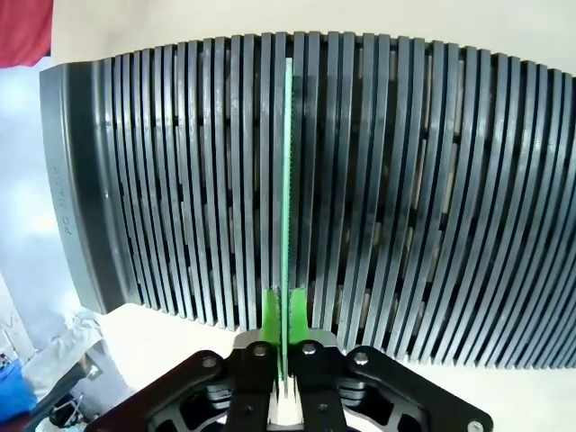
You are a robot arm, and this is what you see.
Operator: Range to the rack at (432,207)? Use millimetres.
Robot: ~148 millimeters.
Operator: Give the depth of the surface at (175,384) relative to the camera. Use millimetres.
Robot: ~87 millimeters.
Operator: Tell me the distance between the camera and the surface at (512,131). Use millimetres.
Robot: ~123 millimeters.
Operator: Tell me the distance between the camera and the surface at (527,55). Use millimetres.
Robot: ~123 millimeters.
